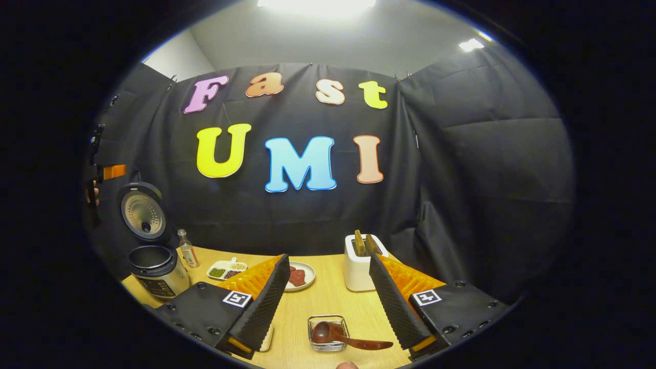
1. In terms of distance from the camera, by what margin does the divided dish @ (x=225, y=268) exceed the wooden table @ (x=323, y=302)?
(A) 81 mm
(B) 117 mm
B
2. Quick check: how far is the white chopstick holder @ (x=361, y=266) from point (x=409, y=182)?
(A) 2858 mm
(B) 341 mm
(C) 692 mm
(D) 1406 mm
C
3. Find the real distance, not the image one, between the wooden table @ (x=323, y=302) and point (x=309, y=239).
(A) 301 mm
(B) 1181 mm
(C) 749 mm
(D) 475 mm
D
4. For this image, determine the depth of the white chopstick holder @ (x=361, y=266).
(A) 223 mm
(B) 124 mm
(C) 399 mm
C
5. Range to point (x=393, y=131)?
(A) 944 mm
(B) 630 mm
A
